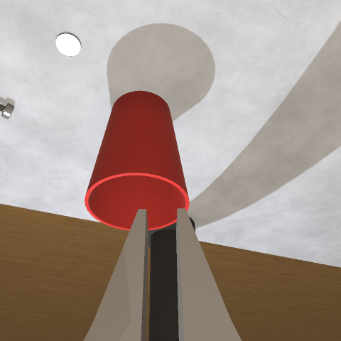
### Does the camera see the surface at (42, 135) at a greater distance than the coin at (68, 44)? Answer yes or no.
Yes.

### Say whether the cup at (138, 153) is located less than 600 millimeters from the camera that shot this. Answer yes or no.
Yes.

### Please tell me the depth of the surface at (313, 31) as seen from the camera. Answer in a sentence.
I'd estimate 295 millimeters.

